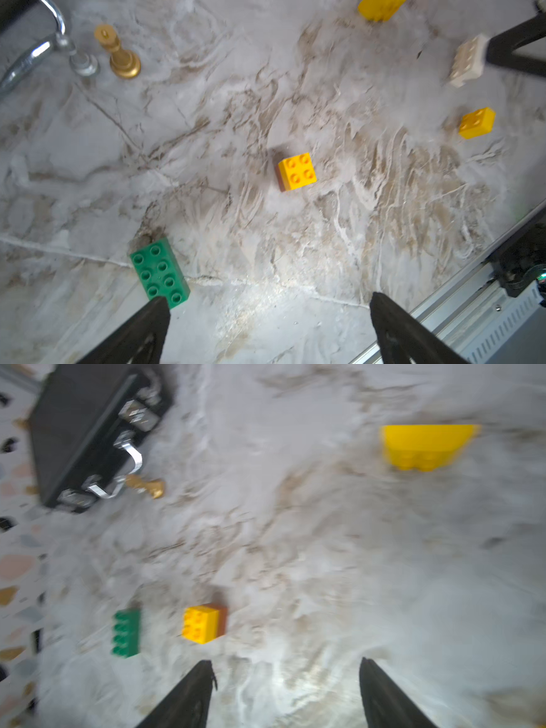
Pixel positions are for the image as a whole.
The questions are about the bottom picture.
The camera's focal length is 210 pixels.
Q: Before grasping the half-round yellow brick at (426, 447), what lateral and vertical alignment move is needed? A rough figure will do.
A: Right by 11 centimeters / up by 8 centimeters.
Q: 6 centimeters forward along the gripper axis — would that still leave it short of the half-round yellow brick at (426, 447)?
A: Yes.
